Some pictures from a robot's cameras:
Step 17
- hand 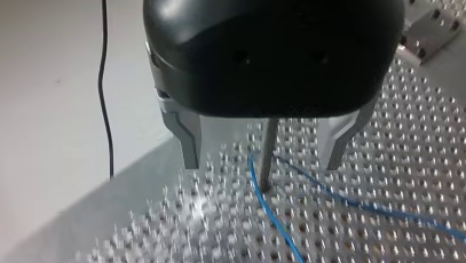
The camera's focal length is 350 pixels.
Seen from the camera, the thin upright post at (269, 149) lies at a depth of 30.0 centimetres.
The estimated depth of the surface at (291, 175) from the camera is 37.3 centimetres.
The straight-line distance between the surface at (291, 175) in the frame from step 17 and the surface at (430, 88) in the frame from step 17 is 21.6 centimetres.
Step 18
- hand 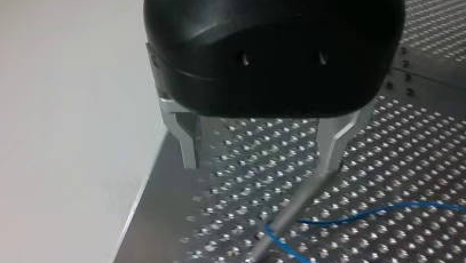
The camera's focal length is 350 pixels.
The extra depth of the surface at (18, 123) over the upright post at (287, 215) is 11.3 centimetres.
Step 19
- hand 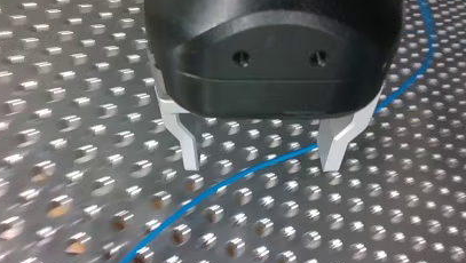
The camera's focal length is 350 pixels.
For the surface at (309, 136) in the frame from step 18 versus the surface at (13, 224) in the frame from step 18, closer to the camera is the surface at (13, 224) in the frame from step 18.
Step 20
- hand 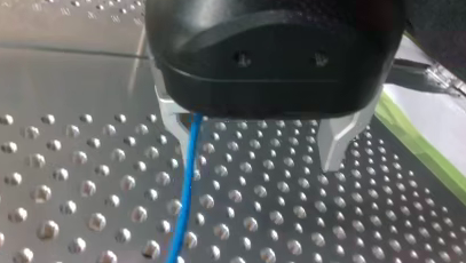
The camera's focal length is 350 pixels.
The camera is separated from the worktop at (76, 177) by 17.6 centimetres.
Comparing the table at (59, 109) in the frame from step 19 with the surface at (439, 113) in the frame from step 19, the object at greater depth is the surface at (439, 113) in the frame from step 19.
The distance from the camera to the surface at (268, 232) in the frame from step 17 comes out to 34.1 centimetres.
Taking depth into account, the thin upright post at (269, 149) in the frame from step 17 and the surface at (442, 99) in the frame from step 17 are 26.3 centimetres apart.
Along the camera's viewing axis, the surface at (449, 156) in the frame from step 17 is 38.3 centimetres out.
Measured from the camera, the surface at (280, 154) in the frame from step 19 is 21.2 centimetres away.
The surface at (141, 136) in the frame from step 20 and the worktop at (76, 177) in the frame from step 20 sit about 4.9 centimetres from each other.
